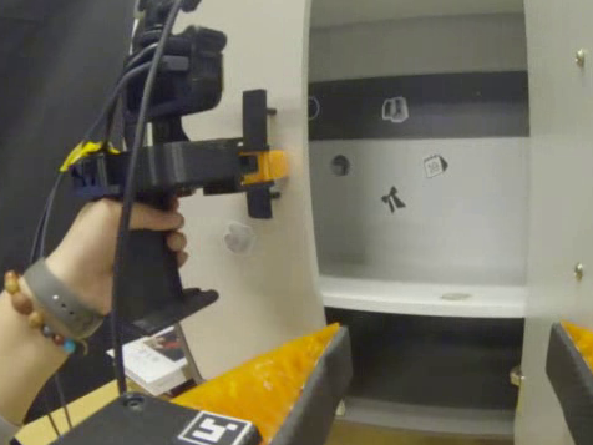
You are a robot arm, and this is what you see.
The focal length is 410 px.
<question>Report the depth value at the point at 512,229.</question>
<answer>56.4 centimetres</answer>
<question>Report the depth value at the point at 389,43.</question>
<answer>59.3 centimetres</answer>
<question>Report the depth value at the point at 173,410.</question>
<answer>9.4 centimetres</answer>
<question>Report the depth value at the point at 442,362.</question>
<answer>56.2 centimetres</answer>
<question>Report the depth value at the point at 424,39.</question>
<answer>56.1 centimetres</answer>
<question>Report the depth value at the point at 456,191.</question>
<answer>59.6 centimetres</answer>
